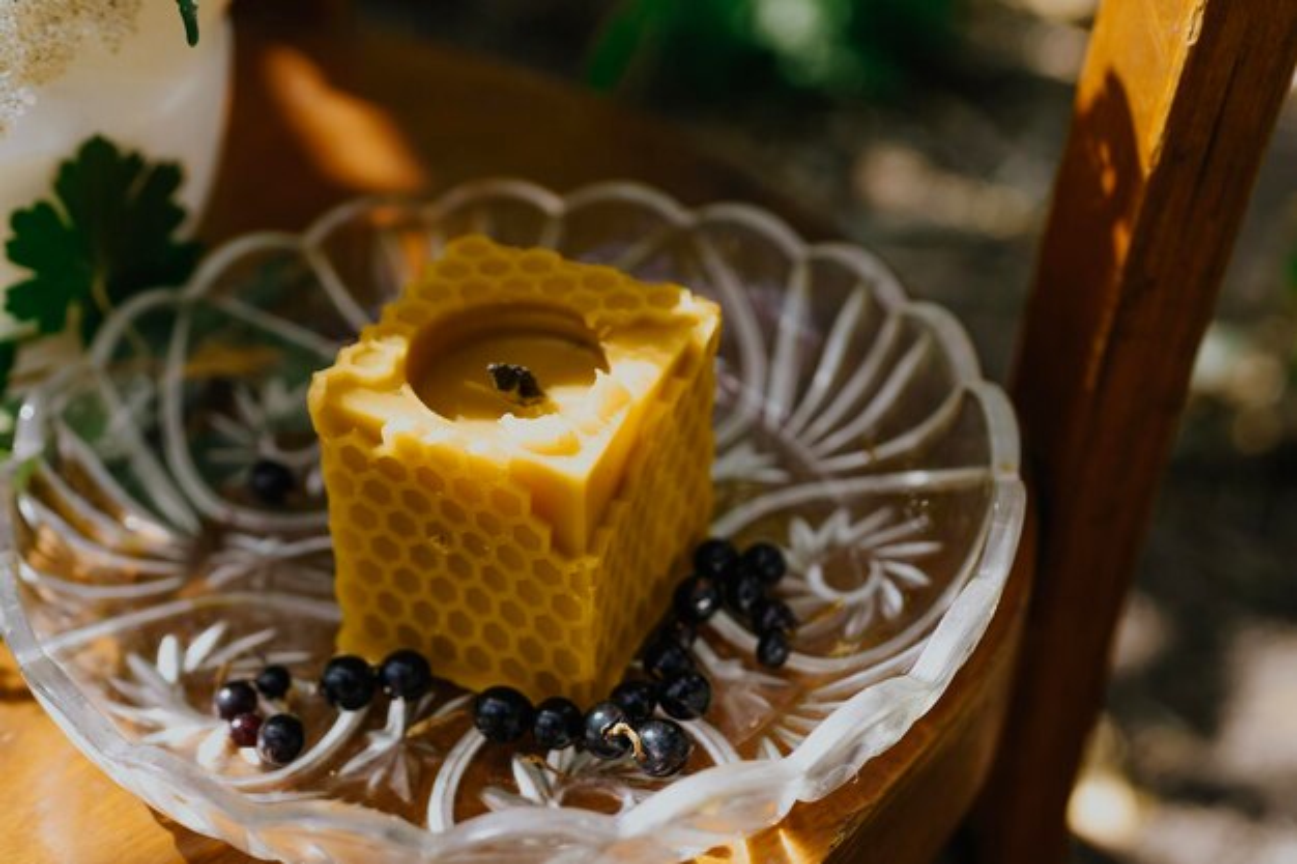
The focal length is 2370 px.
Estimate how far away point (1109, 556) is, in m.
0.58
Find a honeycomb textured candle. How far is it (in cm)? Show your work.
Pixel: (519, 477)
Opposite edges: (456, 680), (581, 266)
Size in pixels = √((581 − 456)² + (680 − 266)²) = 432 px
Actual size ≈ 9.0 cm
Depth = focal length × actual size / size in pixels = 2370 × 9.0 / 432 = 49.4 cm
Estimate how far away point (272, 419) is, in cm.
58.6
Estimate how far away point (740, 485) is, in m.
0.57
